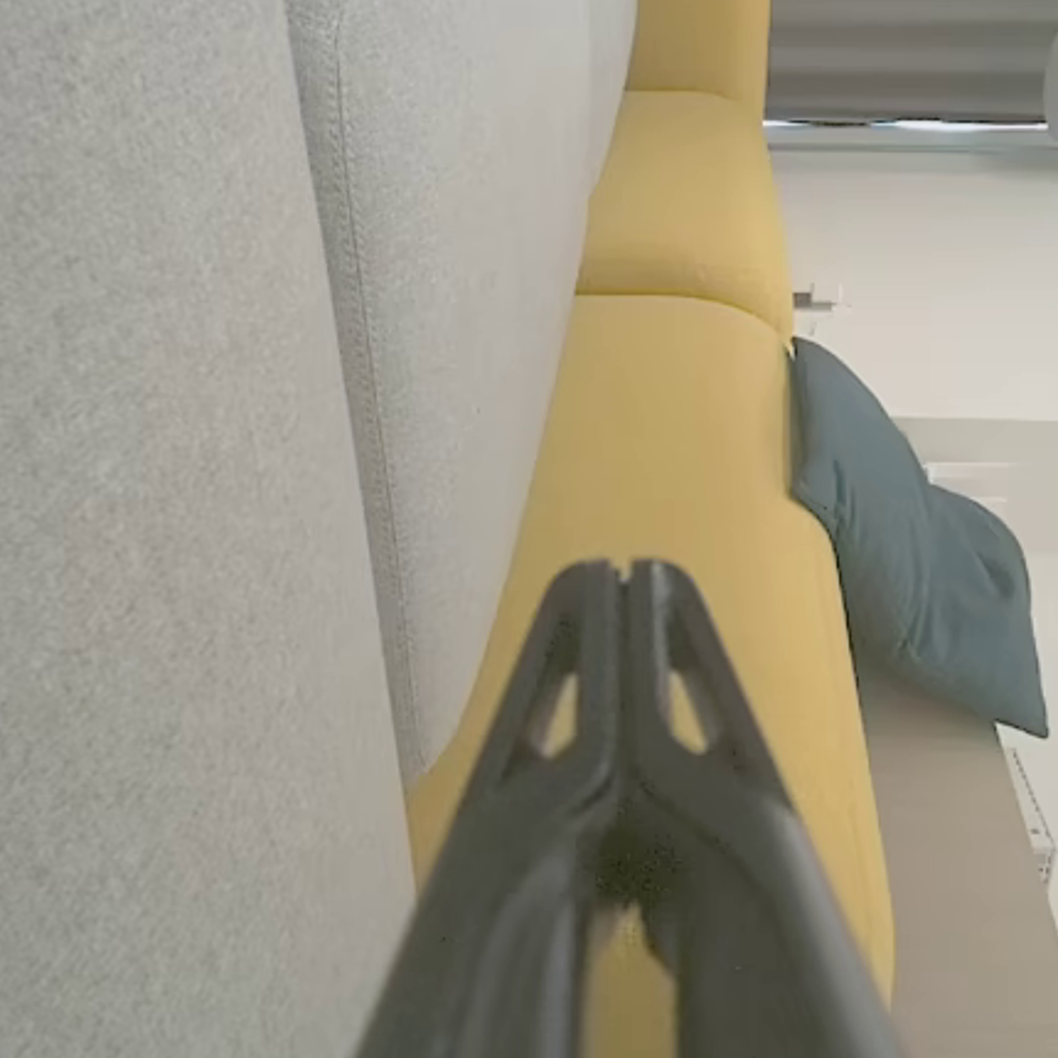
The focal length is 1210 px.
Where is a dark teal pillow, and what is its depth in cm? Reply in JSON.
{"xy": [926, 554], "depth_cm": 141.7}
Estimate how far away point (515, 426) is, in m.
0.913
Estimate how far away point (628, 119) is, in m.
2.506
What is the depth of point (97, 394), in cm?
24.4
